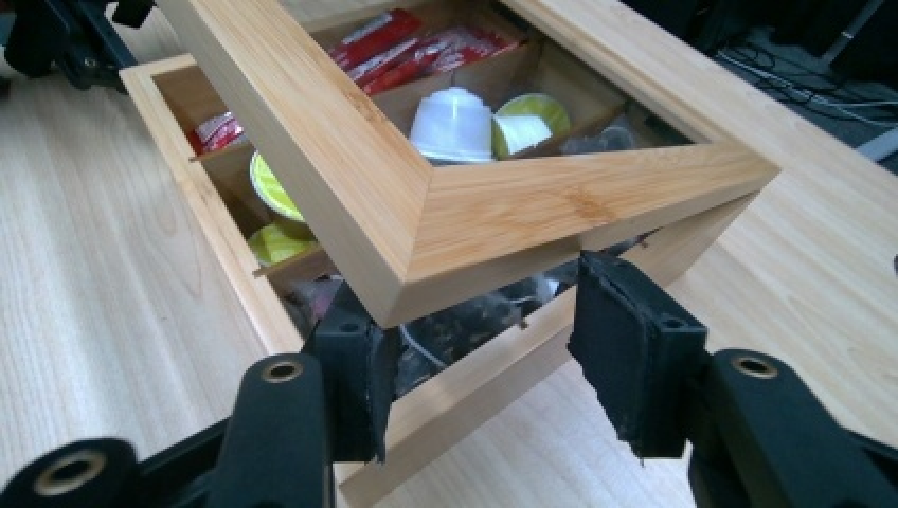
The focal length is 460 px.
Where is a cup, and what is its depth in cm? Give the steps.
Location: (450, 136)
Edges: (414, 124), (490, 124)
Apparent size = 490 - 414 = 76 px
Actual size ≈ 3.9 cm
Depth = focal length × actual size / apparent size = 460 × 3.9 / 76 = 23.6 cm
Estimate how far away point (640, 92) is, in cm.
25.0
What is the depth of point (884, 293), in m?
0.29
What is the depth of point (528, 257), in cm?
9.3
